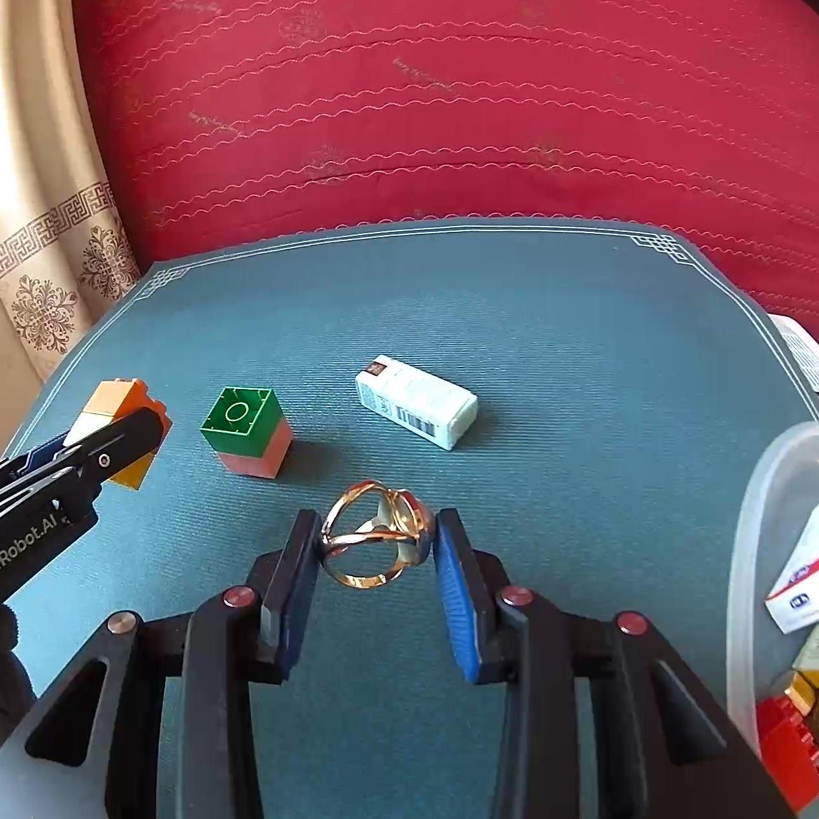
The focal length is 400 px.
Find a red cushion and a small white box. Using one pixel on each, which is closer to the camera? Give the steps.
Red cushion: pixel (254, 108), depth ≈ 42.3 cm
Small white box: pixel (424, 404), depth ≈ 20.0 cm
Compare the depths: 20.0 < 42.3
Answer: small white box
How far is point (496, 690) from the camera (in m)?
0.122
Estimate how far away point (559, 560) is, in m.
0.154
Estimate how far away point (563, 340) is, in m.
0.255
